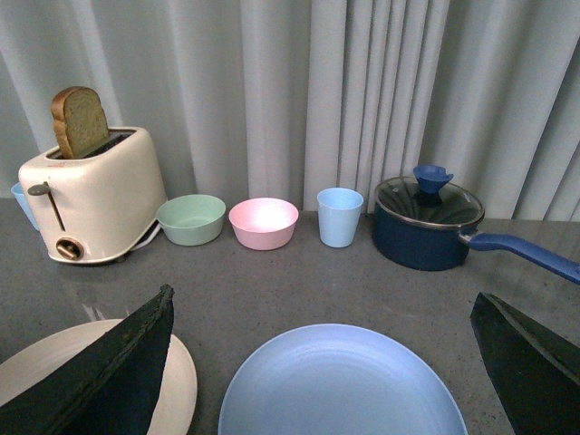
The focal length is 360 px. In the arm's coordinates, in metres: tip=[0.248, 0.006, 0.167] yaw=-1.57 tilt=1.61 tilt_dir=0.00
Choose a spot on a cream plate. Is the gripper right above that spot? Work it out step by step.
Cream plate: pixel (41, 358)
Where the gripper would land: below the picture
Error right in the picture ≈ -0.284 m
Error up in the picture ≈ 0.195 m
Picture right, in the arm's axes = (cos(yaw), sin(yaw)) = (cos(-1.57), sin(-1.57)) = (0.001, -1.000)
Picture up, in the arm's axes = (-sin(yaw), cos(yaw)) = (1.000, 0.001)
Move = error right × picture right + error up × picture up = -0.284 × (0.001, -1.000) + 0.195 × (1.000, 0.001) = (0.195, 0.284) m
Goal = tip + move = (0.248, 0.006) + (0.195, 0.284) = (0.443, 0.290) m
Length of the move = √(0.195² + 0.284²) = 0.345 m
Lined up (within 0.02 m)? 0.345 ≥ 0.02, so no
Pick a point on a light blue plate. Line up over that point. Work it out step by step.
Light blue plate: pixel (335, 380)
Where the gripper would land: below the picture
Error right in the picture ≈ 0.033 m
Error up in the picture ≈ 0.183 m
Picture right, in the arm's axes = (cos(yaw), sin(yaw)) = (cos(-1.57), sin(-1.57)) = (0.001, -1.000)
Picture up, in the arm's axes = (-sin(yaw), cos(yaw)) = (1.000, 0.001)
Move = error right × picture right + error up × picture up = 0.033 × (0.001, -1.000) + 0.183 × (1.000, 0.001) = (0.183, -0.033) m
Goal = tip + move = (0.248, 0.006) + (0.183, -0.033) = (0.431, -0.027) m
Length of the move = √(0.183² + (-0.033)²) = 0.186 m
Lined up already (within 0.02 m)? 0.186 ≥ 0.02, so no
